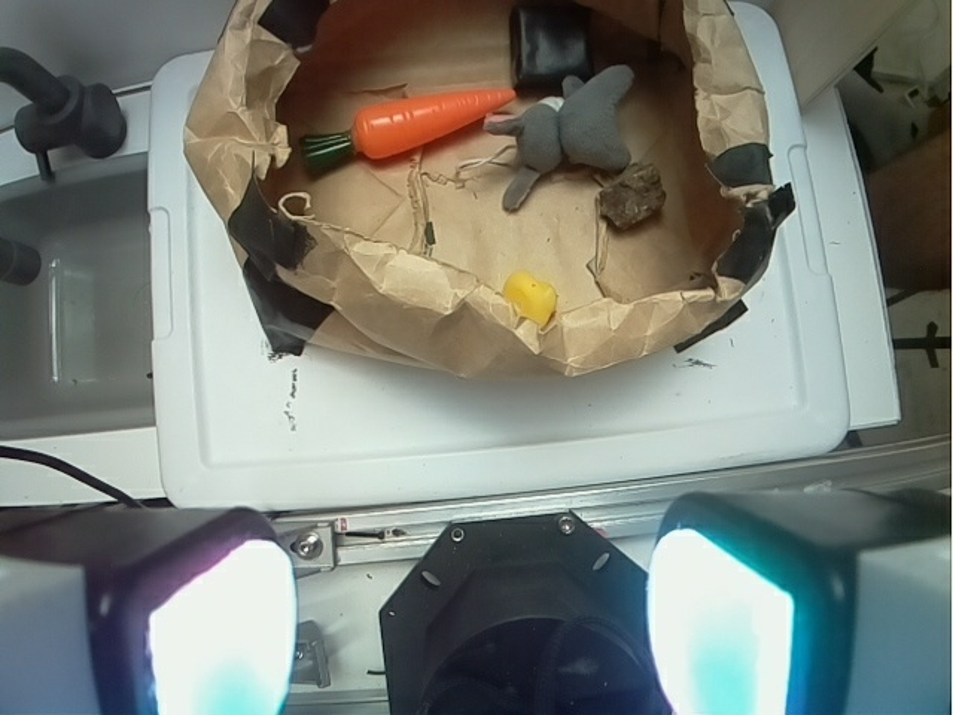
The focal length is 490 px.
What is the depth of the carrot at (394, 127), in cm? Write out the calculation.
Actual span ≈ 12.7 cm
Edges: (304, 150), (513, 98)
Span in pixels = √((513 − 304)² + (150 − 98)²) = 215 px
Distance from the camera = focal length × actual span / span in pixels = 490 × 12.7 / 215 = 28.9 cm
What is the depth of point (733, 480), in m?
0.287
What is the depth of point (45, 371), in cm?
31.2
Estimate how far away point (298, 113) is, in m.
0.289
